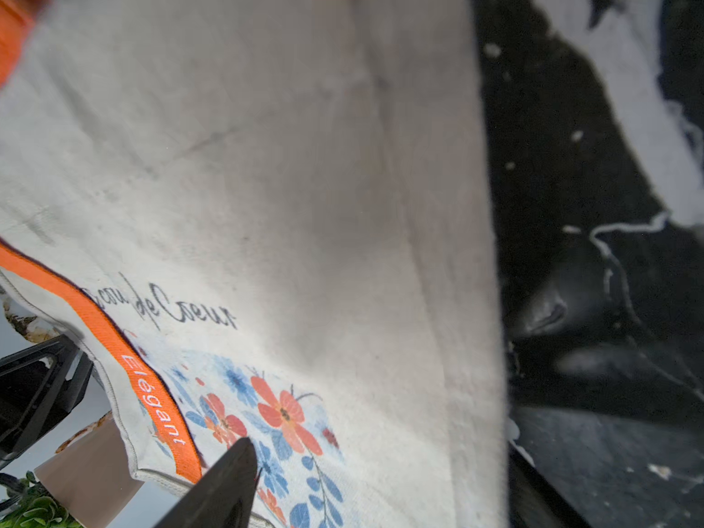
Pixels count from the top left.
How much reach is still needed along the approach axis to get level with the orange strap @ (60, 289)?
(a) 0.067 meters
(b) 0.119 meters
(b) 0.119 meters
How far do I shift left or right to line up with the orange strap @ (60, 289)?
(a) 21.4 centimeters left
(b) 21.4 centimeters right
(a) 21.4 centimeters left
